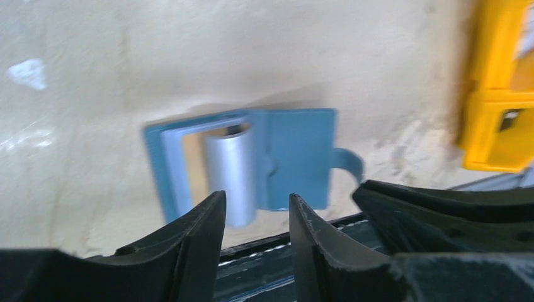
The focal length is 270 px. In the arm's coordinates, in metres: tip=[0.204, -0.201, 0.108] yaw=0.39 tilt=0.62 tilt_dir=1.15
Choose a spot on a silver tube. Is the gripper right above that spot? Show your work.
Silver tube: at (230, 179)
Spot straight below the gripper: (217, 150)
Error right in the picture ≈ 0.009 m
Error up in the picture ≈ -0.028 m
Picture right, in the arm's axes = (cos(yaw), sin(yaw)) = (cos(0.39), sin(0.39)) = (0.925, 0.380)
Picture up, in the arm's axes = (-sin(yaw), cos(yaw)) = (-0.380, 0.925)
Move = error right · picture right + error up · picture up = 0.009 · (0.925, 0.380) + (-0.028) · (-0.380, 0.925) = (0.019, -0.022) m
New position = tip + move = (0.204, -0.201) + (0.019, -0.022) = (0.223, -0.223) m
Length of the move = √(0.019² + (-0.022)²) = 0.029 m
Lined up (within 0.02 m)? 0.029 ≥ 0.02, so no
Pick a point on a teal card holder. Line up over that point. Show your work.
Teal card holder: at (299, 157)
Spot straight below the gripper: (217, 150)
Error right in the picture ≈ 0.076 m
Error up in the picture ≈ -0.021 m
Picture right, in the arm's axes = (cos(yaw), sin(yaw)) = (cos(0.39), sin(0.39)) = (0.925, 0.380)
Picture up, in the arm's axes = (-sin(yaw), cos(yaw)) = (-0.380, 0.925)
Move = error right · picture right + error up · picture up = 0.076 · (0.925, 0.380) + (-0.021) · (-0.380, 0.925) = (0.078, 0.009) m
New position = tip + move = (0.204, -0.201) + (0.078, 0.009) = (0.282, -0.192) m
Length of the move = √(0.078² + 0.009²) = 0.079 m
Lined up before the move (within 0.02 m)? 0.079 ≥ 0.02, so no
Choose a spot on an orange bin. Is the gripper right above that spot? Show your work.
Orange bin: at (497, 94)
Spot straight below the gripper: (217, 150)
Error right in the picture ≈ 0.342 m
Error up in the picture ≈ 0.018 m
Picture right, in the arm's axes = (cos(yaw), sin(yaw)) = (cos(0.39), sin(0.39)) = (0.925, 0.380)
Picture up, in the arm's axes = (-sin(yaw), cos(yaw)) = (-0.380, 0.925)
Move = error right · picture right + error up · picture up = 0.342 · (0.925, 0.380) + 0.018 · (-0.380, 0.925) = (0.310, 0.147) m
New position = tip + move = (0.204, -0.201) + (0.310, 0.147) = (0.514, -0.054) m
Length of the move = √(0.310² + 0.147²) = 0.343 m
Lined up (within 0.02 m)? 0.343 ≥ 0.02, so no
